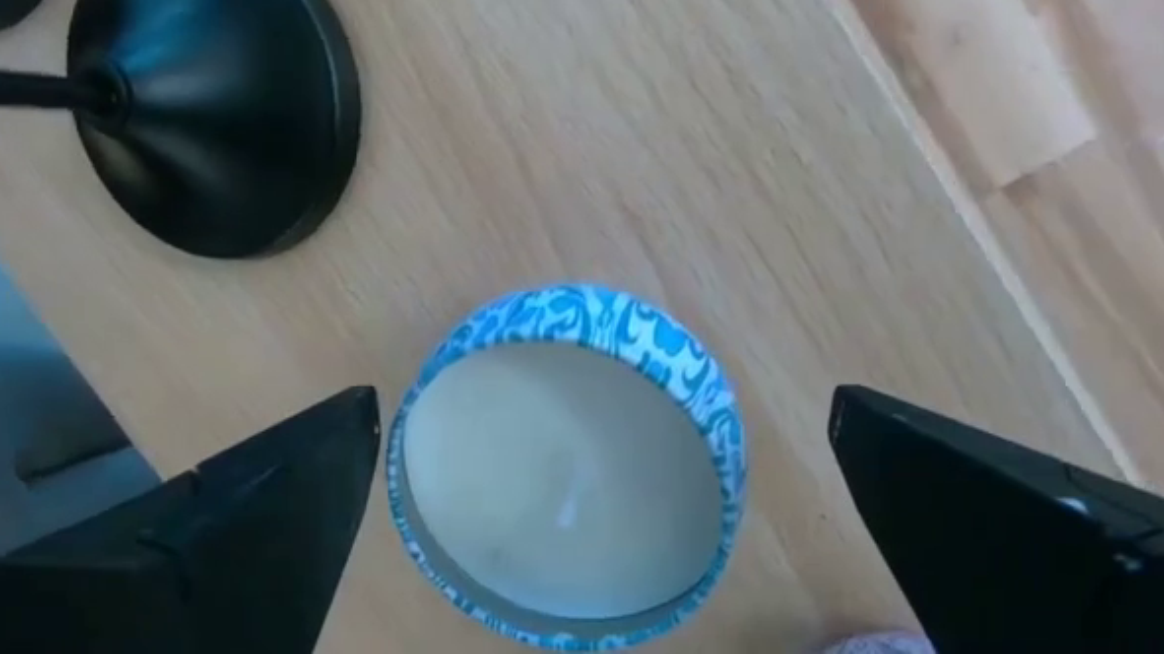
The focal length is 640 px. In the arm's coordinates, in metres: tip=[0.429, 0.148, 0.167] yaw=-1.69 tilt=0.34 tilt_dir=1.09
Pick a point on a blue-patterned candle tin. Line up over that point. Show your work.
Blue-patterned candle tin: at (591, 318)
Where the gripper would land: (619, 407)
Gap right in the picture ≈ -0.002 m
Gap up in the picture ≈ 0.019 m
Picture right, in the arm's axes = (cos(yaw), sin(yaw)) = (cos(-1.69), sin(-1.69)) = (-0.119, -0.993)
Picture up, in the arm's axes = (-sin(yaw), cos(yaw)) = (0.993, -0.119)
Move = gap right × picture right + gap up × picture up = -0.002 × (-0.119, -0.993) + 0.019 × (0.993, -0.119) = (0.019, 0.000) m
New position = tip + move = (0.429, 0.148) + (0.019, 0.000) = (0.448, 0.148) m
Length of the move = √(0.019² + 0.000²) = 0.019 m
Lined up before moving (within 0.02 m)? 0.019 < 0.02, so yes
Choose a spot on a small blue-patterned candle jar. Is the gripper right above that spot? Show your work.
Small blue-patterned candle jar: at (570, 448)
Where the gripper would land: (619, 407)
Gap right in the picture ≈ -0.007 m
Gap up in the picture ≈ -0.004 m
Picture right, in the arm's axes = (cos(yaw), sin(yaw)) = (cos(-1.69), sin(-1.69)) = (-0.119, -0.993)
Picture up, in the arm's axes = (-sin(yaw), cos(yaw)) = (0.993, -0.119)
Move = gap right × picture right + gap up × picture up = -0.007 × (-0.119, -0.993) + (-0.004) × (0.993, -0.119) = (-0.003, 0.007) m
New position = tip + move = (0.429, 0.148) + (-0.003, 0.007) = (0.426, 0.155) m
Length of the move = √((-0.003)² + 0.007²) = 0.008 m
Lined up (within 0.02 m)? 0.008 < 0.02, so yes
